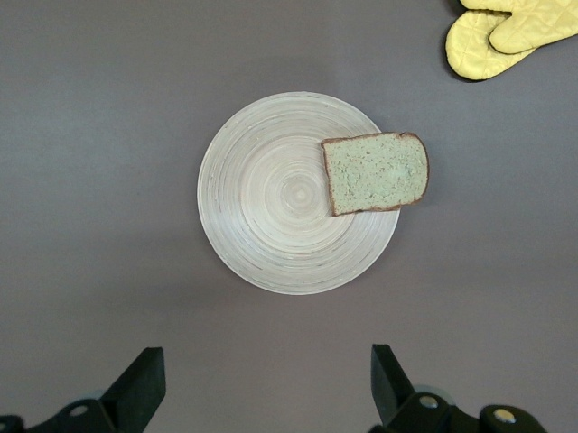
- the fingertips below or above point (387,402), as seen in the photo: Above
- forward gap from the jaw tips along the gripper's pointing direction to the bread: 342mm
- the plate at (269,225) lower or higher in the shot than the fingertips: Higher
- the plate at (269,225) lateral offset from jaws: Left by 25mm
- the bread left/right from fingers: Right by 132mm
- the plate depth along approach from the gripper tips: 389mm
